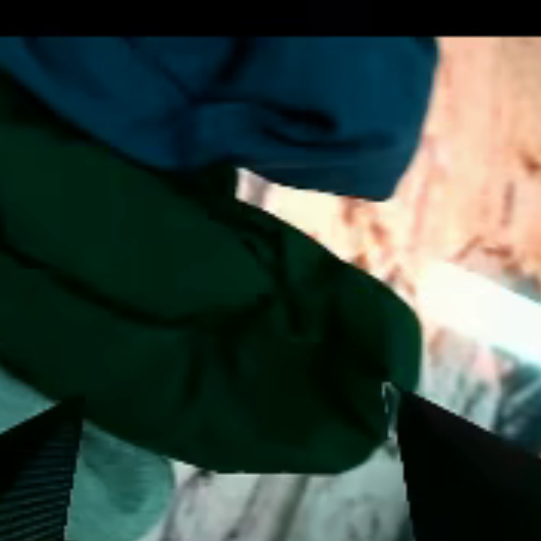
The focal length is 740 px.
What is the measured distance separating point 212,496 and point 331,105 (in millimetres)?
206

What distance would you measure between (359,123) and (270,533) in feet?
0.698

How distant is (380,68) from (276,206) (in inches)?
4.09

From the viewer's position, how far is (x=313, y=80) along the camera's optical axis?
331 millimetres

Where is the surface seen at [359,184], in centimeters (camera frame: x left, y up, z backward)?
(-4.4, 4.2, -36.9)

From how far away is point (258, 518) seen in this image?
0.380m

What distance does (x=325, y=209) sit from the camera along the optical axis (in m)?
0.419

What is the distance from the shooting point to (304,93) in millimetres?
331

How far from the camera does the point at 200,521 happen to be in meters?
0.378

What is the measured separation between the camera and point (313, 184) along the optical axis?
14.52 inches

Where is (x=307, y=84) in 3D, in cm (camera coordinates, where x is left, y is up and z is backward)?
(-1.6, 8.3, -33.1)

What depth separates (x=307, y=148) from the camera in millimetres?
345

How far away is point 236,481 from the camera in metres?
0.381

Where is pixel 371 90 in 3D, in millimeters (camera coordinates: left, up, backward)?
(-45, 82, -339)

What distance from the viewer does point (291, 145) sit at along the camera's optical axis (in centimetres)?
34.4
